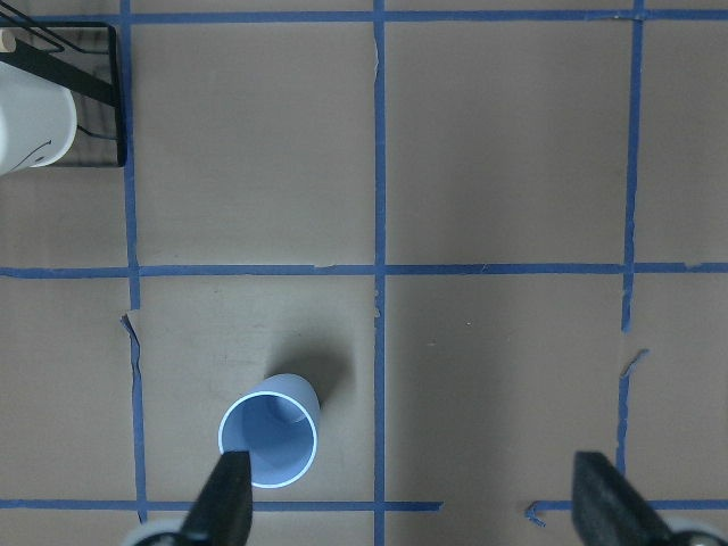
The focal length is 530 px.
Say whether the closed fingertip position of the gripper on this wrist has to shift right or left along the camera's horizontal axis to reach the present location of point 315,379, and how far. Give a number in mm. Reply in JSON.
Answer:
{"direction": "left", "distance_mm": 64}

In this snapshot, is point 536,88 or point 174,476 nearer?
point 536,88

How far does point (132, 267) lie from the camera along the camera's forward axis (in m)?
0.52

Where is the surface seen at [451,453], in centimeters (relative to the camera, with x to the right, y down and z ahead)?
(8.4, 17.9, 52.9)

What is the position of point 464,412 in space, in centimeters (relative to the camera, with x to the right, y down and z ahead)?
(9.7, 13.7, 52.5)

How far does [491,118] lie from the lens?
50.3cm

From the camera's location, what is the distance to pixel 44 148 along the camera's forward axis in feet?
1.35

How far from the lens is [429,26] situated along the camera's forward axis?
49.7 cm

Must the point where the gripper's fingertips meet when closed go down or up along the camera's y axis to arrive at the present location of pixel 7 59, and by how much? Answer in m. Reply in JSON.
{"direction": "up", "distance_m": 0.199}

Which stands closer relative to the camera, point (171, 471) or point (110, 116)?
point (110, 116)

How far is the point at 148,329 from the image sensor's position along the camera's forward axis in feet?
1.71

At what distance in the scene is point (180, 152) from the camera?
0.51 meters

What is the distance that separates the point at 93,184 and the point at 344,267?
0.838 ft

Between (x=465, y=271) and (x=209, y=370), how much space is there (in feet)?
0.89

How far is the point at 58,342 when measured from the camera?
52.4cm

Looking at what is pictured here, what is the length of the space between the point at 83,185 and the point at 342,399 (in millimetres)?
328

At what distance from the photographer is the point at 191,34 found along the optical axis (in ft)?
1.64

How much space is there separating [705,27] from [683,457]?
0.42 meters

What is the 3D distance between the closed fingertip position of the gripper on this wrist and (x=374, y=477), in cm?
39.9

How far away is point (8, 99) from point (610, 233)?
50.9 cm

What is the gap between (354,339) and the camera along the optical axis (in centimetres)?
52.1

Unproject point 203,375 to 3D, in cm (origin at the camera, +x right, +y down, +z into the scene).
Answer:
(-16.3, 10.0, 52.6)

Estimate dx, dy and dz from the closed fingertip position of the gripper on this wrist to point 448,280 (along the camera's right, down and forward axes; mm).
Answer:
(67, -52, 355)

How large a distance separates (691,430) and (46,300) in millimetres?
653
